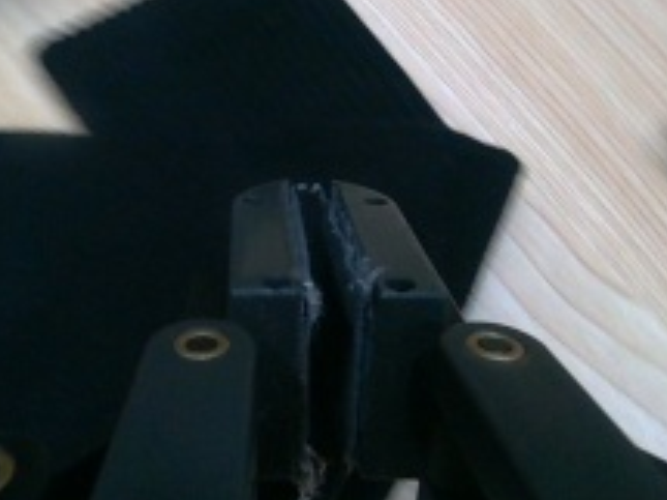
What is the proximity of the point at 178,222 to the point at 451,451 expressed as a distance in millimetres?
79

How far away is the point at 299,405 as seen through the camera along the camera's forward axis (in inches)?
3.21

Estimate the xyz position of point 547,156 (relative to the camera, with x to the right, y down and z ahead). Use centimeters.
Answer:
(5.0, -2.2, 16.8)

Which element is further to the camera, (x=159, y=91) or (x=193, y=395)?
(x=159, y=91)

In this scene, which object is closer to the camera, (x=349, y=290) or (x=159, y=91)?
(x=349, y=290)

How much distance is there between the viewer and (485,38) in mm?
176

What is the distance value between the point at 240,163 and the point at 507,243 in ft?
0.205

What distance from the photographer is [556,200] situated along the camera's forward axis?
6.47 inches

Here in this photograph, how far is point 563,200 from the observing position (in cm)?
16.5

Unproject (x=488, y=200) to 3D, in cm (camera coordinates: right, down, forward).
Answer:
(3.5, -1.2, 16.0)

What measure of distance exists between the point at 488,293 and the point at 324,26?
0.075m

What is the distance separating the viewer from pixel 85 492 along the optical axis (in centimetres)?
6.0

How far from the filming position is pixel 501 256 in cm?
15.7

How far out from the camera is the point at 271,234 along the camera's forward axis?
90 millimetres

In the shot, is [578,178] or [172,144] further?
[578,178]

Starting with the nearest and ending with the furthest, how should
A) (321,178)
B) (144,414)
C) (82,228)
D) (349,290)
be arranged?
(144,414), (349,290), (82,228), (321,178)

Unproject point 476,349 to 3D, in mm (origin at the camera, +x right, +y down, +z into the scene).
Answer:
(15, 10, 75)

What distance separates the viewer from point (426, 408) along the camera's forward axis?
0.265 feet

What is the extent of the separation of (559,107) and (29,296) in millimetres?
131

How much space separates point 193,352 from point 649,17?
0.169 metres

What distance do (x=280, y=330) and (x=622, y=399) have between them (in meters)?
0.100

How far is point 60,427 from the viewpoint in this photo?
4.36 inches

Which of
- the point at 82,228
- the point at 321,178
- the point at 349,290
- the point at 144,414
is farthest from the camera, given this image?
the point at 321,178
